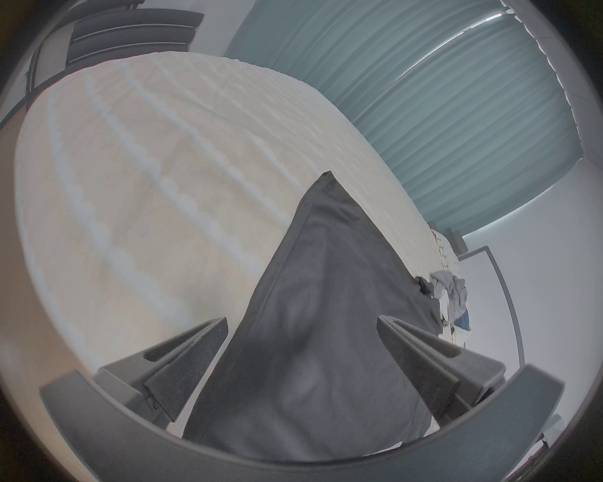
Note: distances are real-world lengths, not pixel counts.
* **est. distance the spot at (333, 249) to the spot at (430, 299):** 17 inches
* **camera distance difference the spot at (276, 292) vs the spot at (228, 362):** 2 inches
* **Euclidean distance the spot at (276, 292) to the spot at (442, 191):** 72 inches
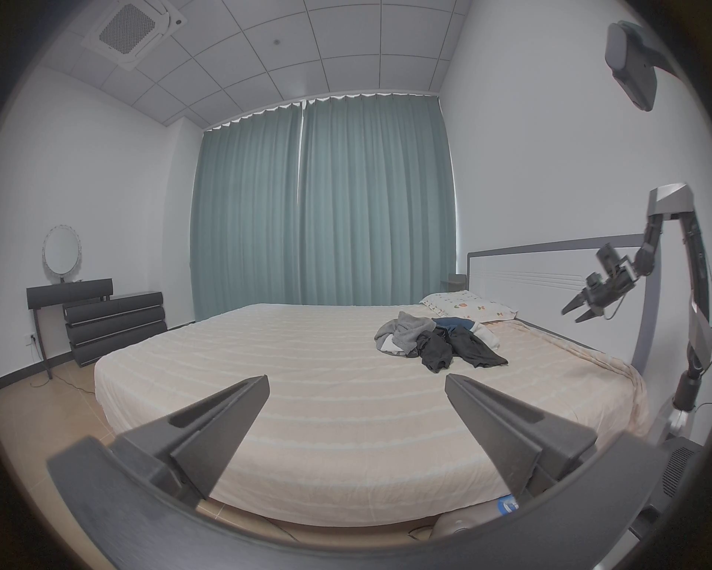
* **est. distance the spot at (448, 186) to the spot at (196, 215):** 125 inches
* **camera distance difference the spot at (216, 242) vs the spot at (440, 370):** 60 inches
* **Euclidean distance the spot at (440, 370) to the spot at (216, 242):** 105 inches
